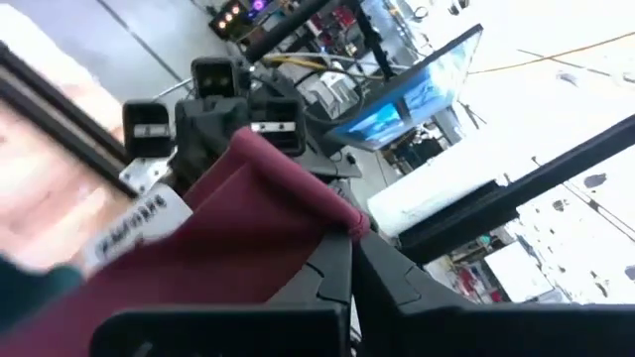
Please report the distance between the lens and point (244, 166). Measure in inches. 4.2
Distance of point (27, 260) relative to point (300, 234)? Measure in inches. 17.7
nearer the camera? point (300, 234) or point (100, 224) point (300, 234)
